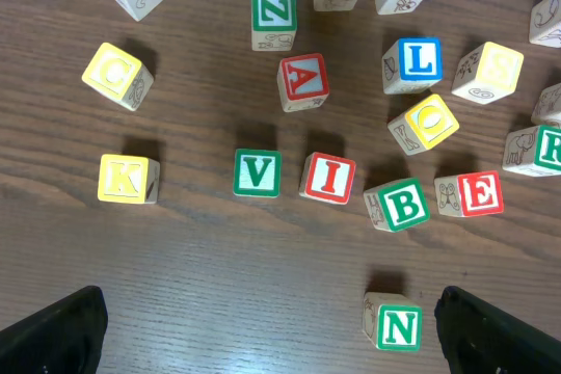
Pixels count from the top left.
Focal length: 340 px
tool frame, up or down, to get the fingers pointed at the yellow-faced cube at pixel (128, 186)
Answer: down
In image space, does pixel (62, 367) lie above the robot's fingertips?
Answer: no
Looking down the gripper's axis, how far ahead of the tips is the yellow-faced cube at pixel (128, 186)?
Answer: approx. 12.3 centimeters
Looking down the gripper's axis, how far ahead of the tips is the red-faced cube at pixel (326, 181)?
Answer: approx. 13.2 centimeters
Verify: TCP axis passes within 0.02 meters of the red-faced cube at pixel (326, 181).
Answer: no
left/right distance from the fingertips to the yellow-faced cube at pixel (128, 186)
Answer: left 8.9 centimeters
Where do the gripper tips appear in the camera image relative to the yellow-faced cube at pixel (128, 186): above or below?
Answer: below
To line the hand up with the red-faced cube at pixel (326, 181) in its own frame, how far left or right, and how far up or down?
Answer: right 3.9 centimeters, down 2.3 centimeters
